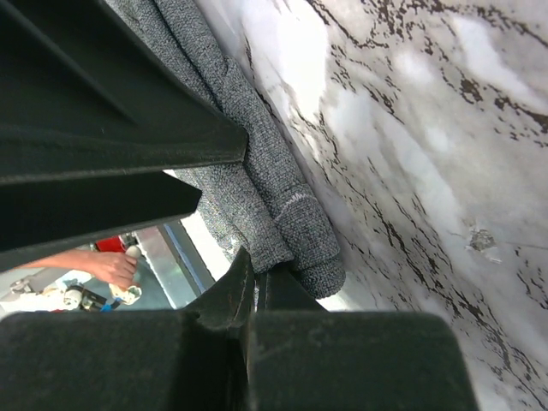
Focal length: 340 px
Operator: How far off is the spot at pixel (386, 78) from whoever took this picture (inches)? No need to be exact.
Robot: 3 in or so.
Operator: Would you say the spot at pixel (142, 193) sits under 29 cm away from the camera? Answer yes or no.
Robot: yes
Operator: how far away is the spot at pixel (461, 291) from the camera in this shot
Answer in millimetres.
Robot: Its depth is about 86 mm.
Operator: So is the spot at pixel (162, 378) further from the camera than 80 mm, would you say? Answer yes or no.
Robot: no
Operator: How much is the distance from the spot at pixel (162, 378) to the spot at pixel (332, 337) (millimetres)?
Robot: Close to 17 mm.
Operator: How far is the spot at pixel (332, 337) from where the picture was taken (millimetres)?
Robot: 32 mm from the camera.
